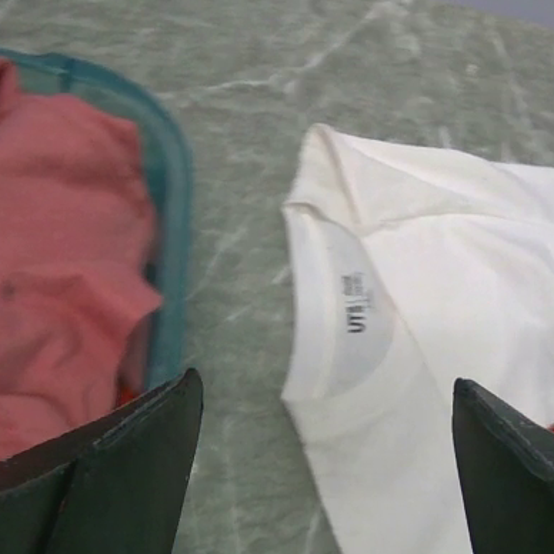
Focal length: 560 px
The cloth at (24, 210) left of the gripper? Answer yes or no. Yes
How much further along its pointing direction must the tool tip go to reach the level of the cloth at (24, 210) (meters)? 0.119 m more.
